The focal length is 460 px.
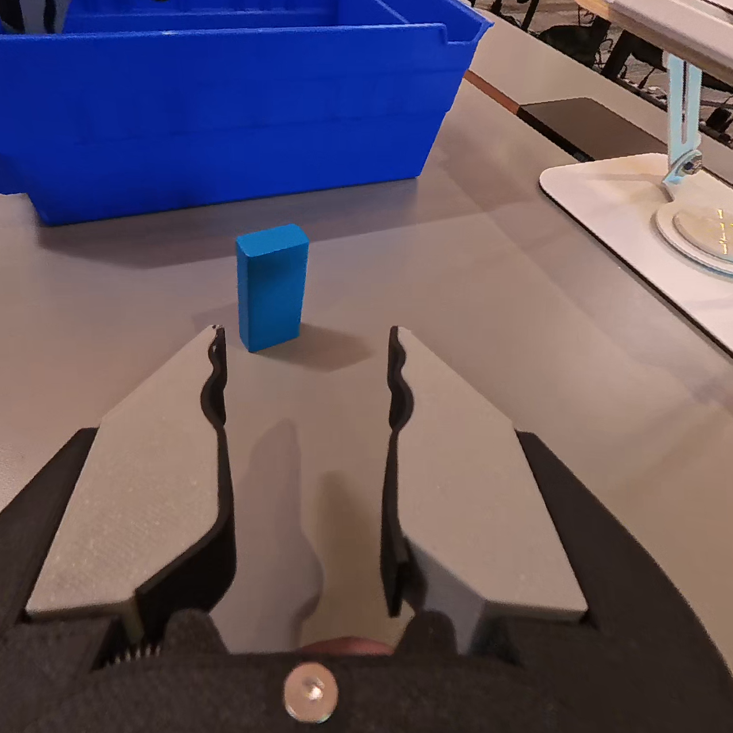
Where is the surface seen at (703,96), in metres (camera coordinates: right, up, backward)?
(1.786, 1.457, -2.808)

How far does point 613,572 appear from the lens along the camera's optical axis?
71 mm

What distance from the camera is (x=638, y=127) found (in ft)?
1.623

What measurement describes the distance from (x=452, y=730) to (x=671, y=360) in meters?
0.292

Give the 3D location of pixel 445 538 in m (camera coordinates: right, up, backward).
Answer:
(0.011, -0.027, -0.072)

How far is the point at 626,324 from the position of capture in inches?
11.91

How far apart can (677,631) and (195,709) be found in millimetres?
60

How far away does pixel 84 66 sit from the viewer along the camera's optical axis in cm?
20.1

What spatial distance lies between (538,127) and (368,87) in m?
0.262

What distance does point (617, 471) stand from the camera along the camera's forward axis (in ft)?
0.763

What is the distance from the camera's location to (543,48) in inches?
24.05

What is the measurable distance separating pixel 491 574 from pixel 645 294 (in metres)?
0.310

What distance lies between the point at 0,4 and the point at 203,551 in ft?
1.203

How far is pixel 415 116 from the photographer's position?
31.7 centimetres

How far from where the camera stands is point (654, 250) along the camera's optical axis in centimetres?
35.3

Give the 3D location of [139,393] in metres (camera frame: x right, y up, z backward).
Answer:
(-0.051, -0.006, -0.096)

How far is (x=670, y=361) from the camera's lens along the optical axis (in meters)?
0.288
